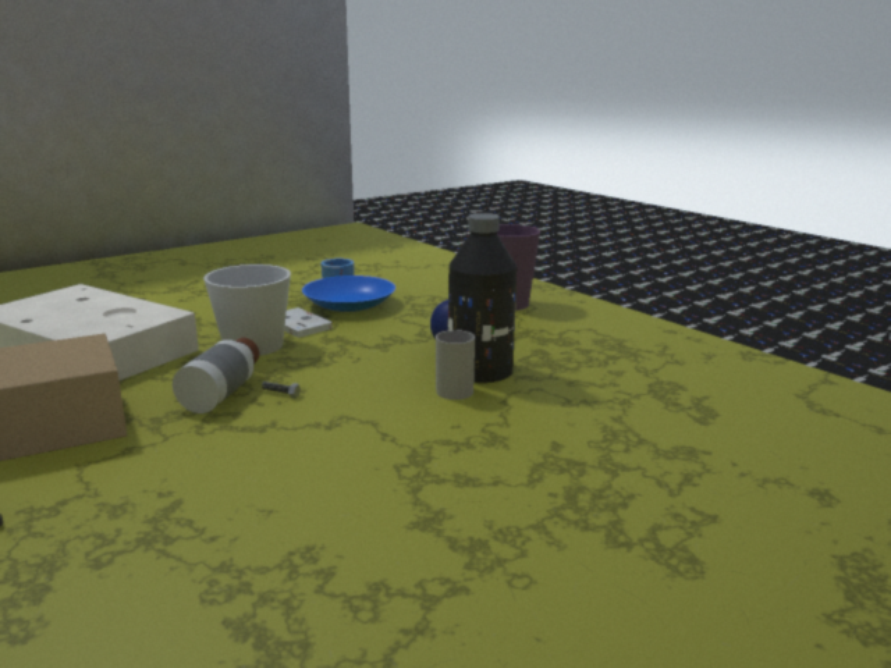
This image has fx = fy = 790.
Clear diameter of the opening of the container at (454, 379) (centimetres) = 3 cm
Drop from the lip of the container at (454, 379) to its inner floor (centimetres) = 5 cm
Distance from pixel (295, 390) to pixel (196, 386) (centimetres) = 9 cm
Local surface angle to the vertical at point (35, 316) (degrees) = 88°
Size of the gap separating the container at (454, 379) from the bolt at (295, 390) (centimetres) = 13 cm
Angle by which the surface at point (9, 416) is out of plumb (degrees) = 0°
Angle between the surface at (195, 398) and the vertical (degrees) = 0°
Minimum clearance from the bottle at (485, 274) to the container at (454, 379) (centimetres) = 1 cm
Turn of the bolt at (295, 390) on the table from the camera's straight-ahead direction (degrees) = 69°
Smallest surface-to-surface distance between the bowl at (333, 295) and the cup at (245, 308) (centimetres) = 8 cm
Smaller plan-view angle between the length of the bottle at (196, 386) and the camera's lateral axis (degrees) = 77°
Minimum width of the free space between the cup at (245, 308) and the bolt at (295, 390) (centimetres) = 9 cm
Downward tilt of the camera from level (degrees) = 20°
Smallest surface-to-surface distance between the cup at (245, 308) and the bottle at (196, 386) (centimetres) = 4 cm
